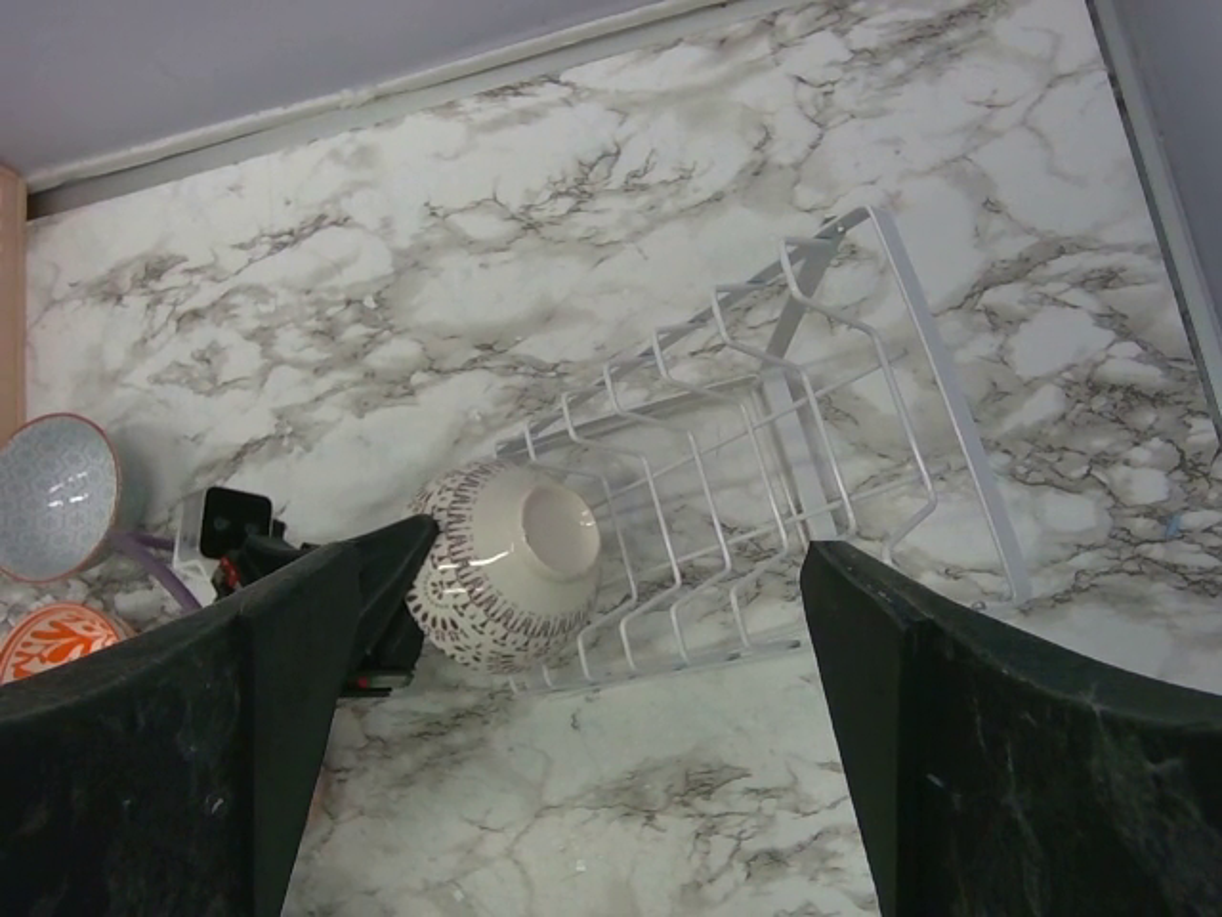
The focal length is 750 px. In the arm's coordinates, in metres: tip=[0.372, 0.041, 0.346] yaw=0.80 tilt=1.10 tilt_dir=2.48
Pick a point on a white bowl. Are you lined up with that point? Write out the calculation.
White bowl: pixel (506, 583)
Where the gripper would land if lowered vertically: (714, 597)
Offset right in the picture: about -0.083 m
Offset up in the picture: about 0.004 m
Picture right, in the arm's axes = (cos(yaw), sin(yaw)) = (cos(0.80), sin(0.80)) = (0.697, 0.717)
Picture up, in the arm's axes = (-sin(yaw), cos(yaw)) = (-0.717, 0.697)
Move = offset right * picture right + offset up * picture up = -0.083 * (0.697, 0.717) + 0.004 * (-0.717, 0.697) = (-0.061, -0.057) m
Goal = tip + move = (0.372, 0.041) + (-0.061, -0.057) = (0.311, -0.016) m
Length of the move = sqrt((-0.061)^2 + (-0.057)^2) = 0.083 m
Lined up (within 0.02 m)? 0.083 >= 0.02, so no
